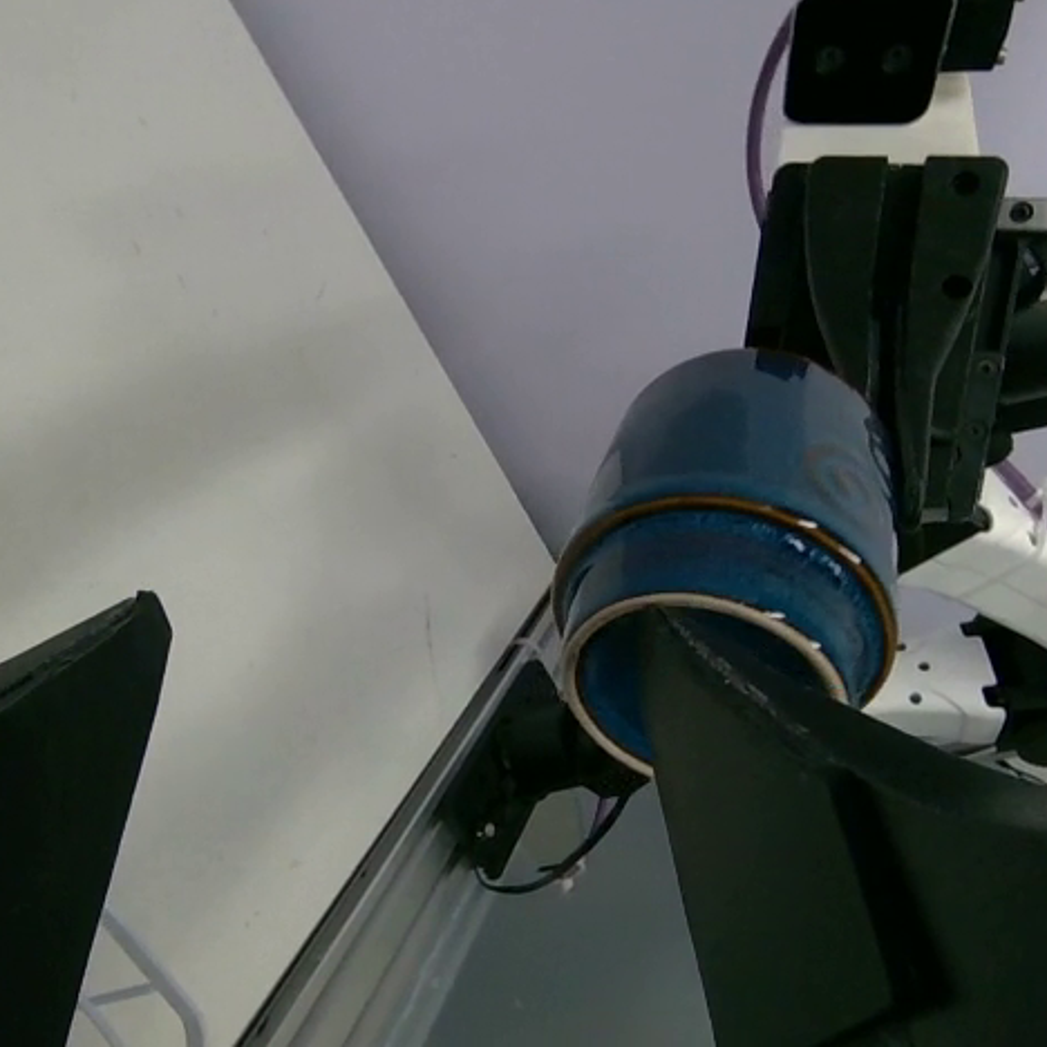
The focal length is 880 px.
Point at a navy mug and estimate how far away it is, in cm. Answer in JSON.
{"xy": [741, 497], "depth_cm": 15.3}
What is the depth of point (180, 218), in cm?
61.7
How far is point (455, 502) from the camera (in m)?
0.76
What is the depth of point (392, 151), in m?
0.82
